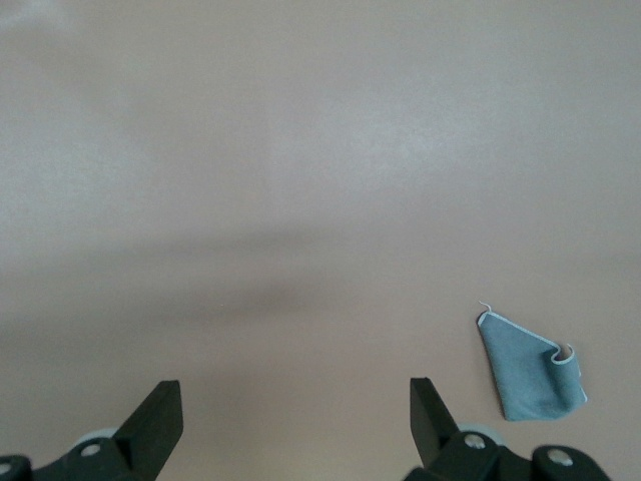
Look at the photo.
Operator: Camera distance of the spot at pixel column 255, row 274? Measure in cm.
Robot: about 60.8 cm
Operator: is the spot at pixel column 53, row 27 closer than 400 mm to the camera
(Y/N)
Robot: N
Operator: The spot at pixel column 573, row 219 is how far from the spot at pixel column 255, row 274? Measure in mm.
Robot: about 491 mm
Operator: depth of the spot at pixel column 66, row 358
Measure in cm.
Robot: about 63.8 cm
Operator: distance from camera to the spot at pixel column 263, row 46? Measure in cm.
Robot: about 55.6 cm
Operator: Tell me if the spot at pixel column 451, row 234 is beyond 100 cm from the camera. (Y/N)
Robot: N
